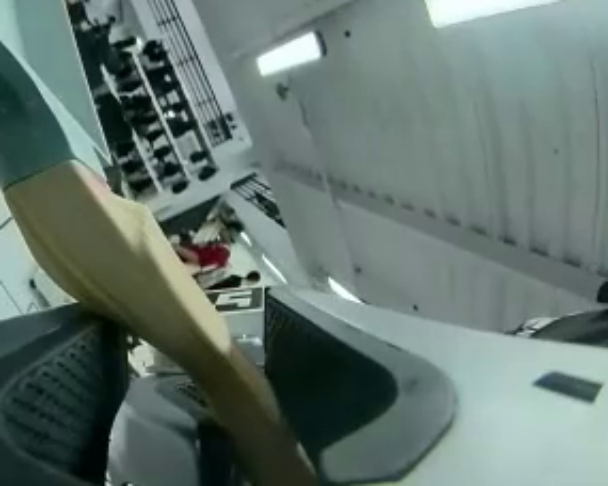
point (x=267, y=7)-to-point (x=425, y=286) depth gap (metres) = 0.8
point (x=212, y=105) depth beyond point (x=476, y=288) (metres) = 1.2
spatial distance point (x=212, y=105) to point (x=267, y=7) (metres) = 1.7
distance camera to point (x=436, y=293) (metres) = 3.4
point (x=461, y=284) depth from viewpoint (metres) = 3.0
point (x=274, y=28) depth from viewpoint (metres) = 2.9
